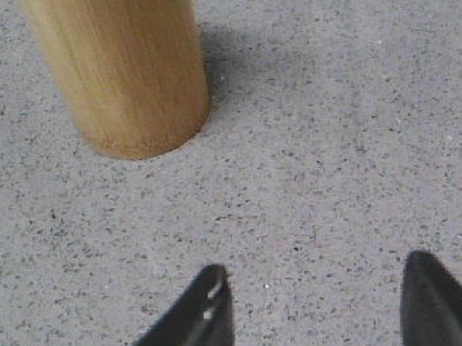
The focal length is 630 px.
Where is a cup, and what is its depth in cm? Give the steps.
Pixel: (111, 18)
Edge pixels: (35, 32), (190, 1)
Span in the image = √((190 - 35)² + (32 - 1)²) = 158 px
True span ≈ 7.2 cm
Depth = focal length × true span / span in the image = 630 × 7.2 / 158 = 28.7 cm
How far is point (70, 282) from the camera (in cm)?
30.9
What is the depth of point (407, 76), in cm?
40.4
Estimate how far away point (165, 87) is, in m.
0.328
